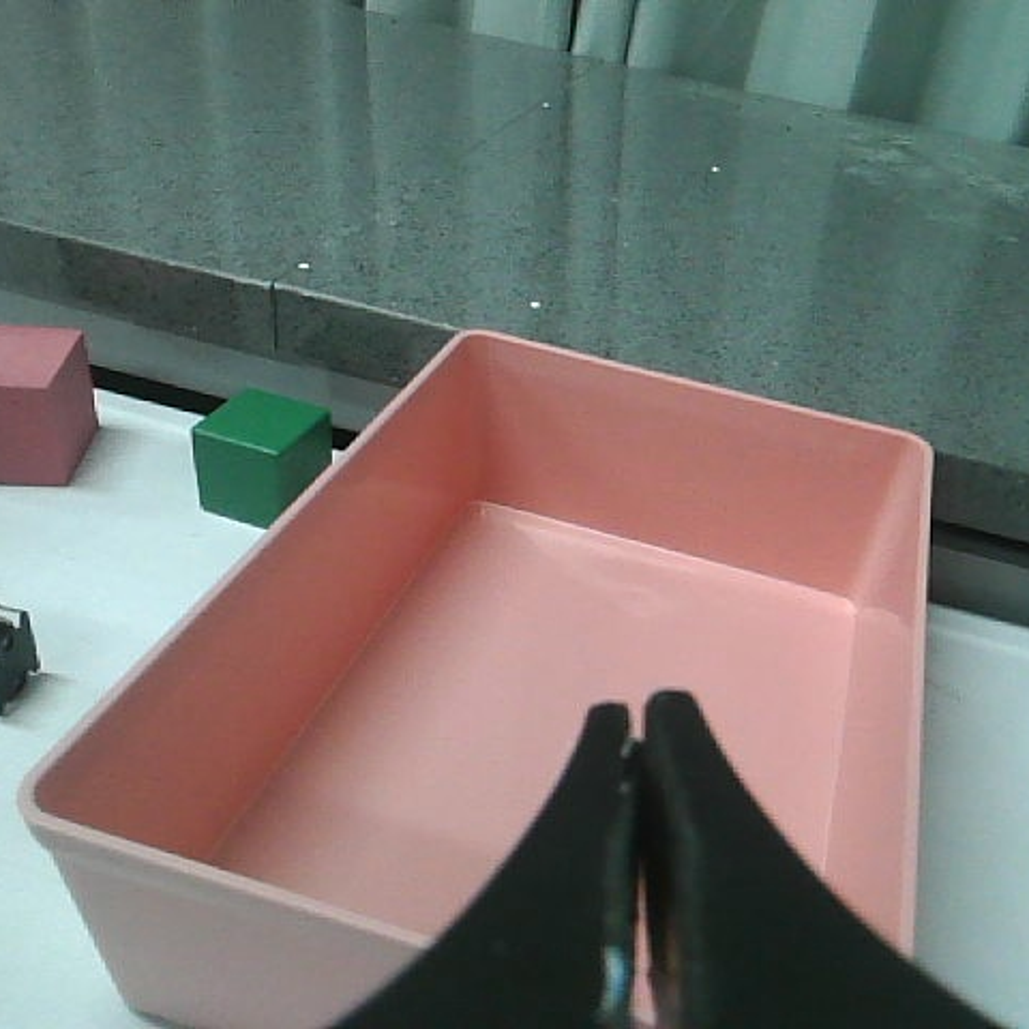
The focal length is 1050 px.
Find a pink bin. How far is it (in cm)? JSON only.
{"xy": [558, 530], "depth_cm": 56.7}
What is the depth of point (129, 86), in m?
0.784
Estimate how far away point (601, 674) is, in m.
0.481
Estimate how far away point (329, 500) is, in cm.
41.1
